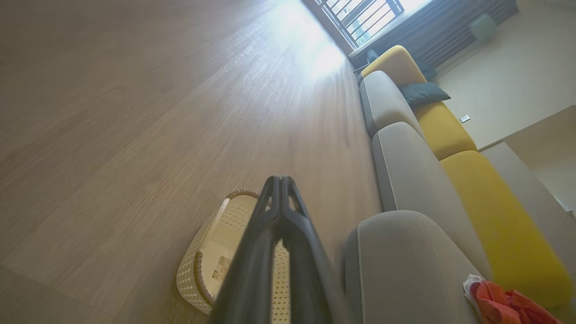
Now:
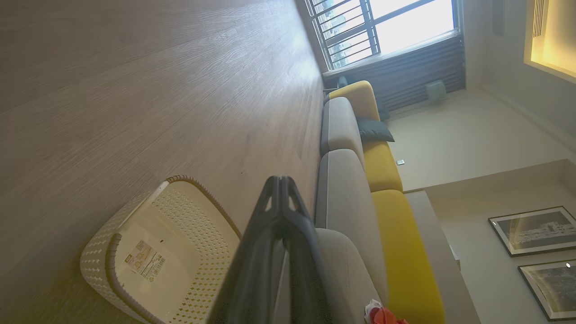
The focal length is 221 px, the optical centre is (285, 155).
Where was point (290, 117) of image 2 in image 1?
[327, 108]
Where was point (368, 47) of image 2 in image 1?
[389, 11]
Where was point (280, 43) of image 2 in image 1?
[297, 42]
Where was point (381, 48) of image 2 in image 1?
[403, 6]
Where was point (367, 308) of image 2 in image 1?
[466, 285]
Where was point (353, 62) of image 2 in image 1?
[377, 31]
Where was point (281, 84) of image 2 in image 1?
[309, 80]
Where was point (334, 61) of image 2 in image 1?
[356, 38]
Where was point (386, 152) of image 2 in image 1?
[445, 113]
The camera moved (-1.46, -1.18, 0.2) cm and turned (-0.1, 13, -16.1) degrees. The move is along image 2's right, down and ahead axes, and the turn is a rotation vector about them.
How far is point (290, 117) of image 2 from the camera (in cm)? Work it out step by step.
Match in image 1: (327, 108)
Lens distortion: small
Corrected for the turn = (327, 108) rotated by (0.1, -13, 16.1) degrees = (288, 115)
Disparity in x = 288 - 290 = -2 px, too small to triangulate
Depth by eye: about 163.7 cm
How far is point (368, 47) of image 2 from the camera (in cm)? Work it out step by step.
Match in image 1: (389, 11)
Lens distortion: small
Corrected for the turn = (389, 11) rotated by (0.1, -13, 16.1) degrees = (365, 48)
Disparity in x = 365 - 368 = -3 px, too small to triangulate
Depth by eye: about 354.9 cm
